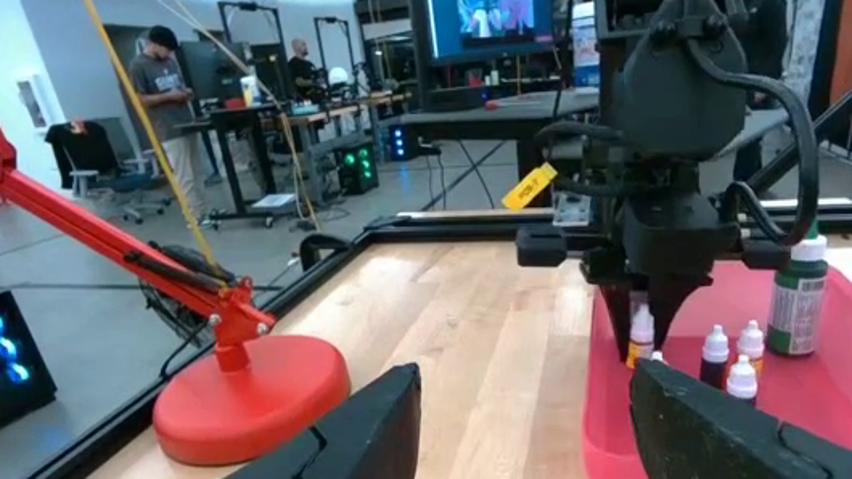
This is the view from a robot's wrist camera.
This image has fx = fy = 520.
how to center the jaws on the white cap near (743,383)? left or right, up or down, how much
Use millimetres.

About 165 mm right and 121 mm down.

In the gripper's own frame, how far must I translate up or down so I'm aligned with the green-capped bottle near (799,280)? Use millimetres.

Move 76 mm down.

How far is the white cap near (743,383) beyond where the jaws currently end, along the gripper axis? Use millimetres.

199 mm more.

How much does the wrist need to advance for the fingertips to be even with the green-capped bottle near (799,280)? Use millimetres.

Still 273 mm.

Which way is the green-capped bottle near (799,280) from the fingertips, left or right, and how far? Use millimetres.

236 mm right or so.

